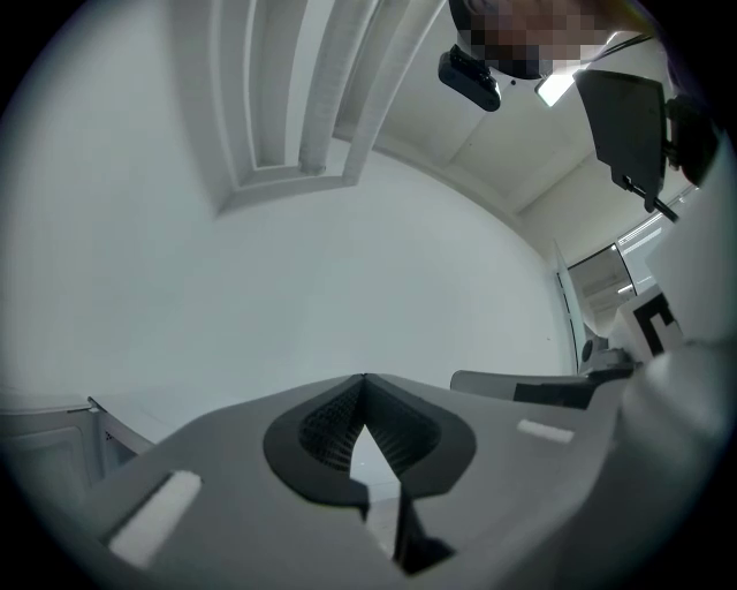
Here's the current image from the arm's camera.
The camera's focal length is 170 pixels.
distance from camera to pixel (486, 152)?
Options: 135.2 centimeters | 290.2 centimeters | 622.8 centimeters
135.2 centimeters
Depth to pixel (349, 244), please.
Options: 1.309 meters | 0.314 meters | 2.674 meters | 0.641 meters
0.641 meters
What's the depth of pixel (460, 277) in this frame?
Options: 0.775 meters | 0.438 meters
0.775 meters
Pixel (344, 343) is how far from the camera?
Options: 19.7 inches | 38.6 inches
19.7 inches
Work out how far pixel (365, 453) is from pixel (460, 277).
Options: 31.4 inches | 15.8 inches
31.4 inches
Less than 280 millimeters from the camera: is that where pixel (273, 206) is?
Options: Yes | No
No
